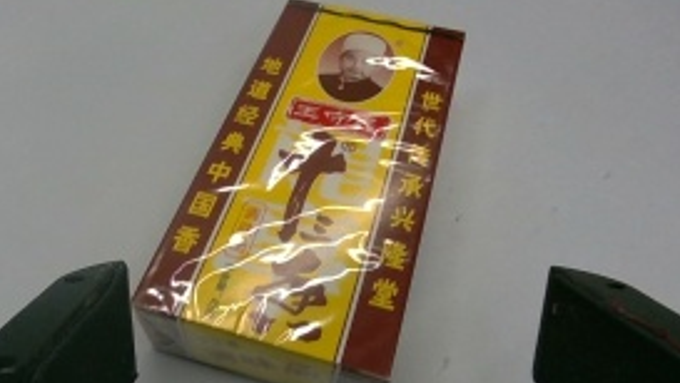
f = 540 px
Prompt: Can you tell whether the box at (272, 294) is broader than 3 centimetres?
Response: yes

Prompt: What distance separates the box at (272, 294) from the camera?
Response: Somewhere near 12.0 centimetres.

